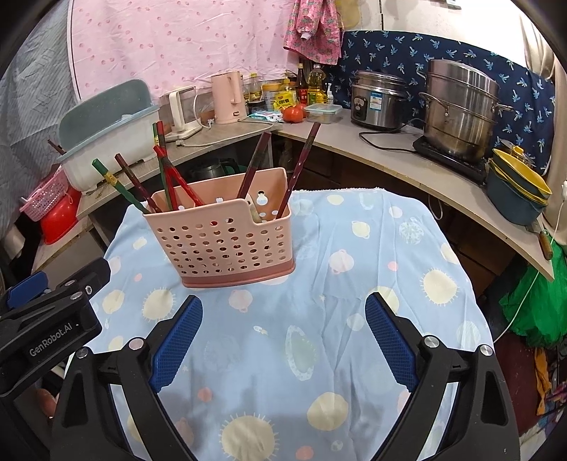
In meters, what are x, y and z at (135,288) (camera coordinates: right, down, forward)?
(-0.264, 0.089, 0.316)

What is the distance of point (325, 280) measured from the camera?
318 mm

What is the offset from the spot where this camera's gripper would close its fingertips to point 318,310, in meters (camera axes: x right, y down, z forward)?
(0.043, 0.061, 0.154)

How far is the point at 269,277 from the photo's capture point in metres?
0.326

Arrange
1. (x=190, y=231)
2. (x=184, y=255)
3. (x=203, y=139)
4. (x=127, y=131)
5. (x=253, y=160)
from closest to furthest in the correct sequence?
1. (x=253, y=160)
2. (x=190, y=231)
3. (x=184, y=255)
4. (x=127, y=131)
5. (x=203, y=139)

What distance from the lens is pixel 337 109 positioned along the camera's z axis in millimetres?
834

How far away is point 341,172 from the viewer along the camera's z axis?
809mm

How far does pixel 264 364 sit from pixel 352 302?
0.143 meters

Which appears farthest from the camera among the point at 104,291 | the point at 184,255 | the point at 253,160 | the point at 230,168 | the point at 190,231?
the point at 230,168

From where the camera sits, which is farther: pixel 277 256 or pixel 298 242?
pixel 298 242

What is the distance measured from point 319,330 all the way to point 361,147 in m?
0.597

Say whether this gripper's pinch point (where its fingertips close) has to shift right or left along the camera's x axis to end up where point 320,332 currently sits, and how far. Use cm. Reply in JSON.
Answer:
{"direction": "right", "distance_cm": 4.4}

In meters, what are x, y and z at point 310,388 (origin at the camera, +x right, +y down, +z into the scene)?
(0.029, 0.172, 0.209)

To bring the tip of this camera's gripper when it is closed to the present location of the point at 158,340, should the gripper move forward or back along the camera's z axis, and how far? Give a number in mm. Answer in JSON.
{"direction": "back", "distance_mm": 59}

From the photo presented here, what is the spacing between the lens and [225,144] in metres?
0.674

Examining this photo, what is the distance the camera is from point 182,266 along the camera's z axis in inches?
11.61

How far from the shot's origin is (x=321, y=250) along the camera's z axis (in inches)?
14.15

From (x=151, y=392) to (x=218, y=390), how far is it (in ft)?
0.705

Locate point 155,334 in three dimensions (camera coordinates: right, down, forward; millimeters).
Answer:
(-54, 40, 73)

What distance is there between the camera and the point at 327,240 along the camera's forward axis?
37.0cm

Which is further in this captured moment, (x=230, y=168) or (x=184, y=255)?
(x=230, y=168)

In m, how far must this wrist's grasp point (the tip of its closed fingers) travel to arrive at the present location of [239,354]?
0.169

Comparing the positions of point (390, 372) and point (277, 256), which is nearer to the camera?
point (390, 372)

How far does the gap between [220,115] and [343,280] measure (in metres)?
0.894

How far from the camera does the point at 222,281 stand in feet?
1.050

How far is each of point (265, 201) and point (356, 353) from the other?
23.6 cm

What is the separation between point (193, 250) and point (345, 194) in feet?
1.058
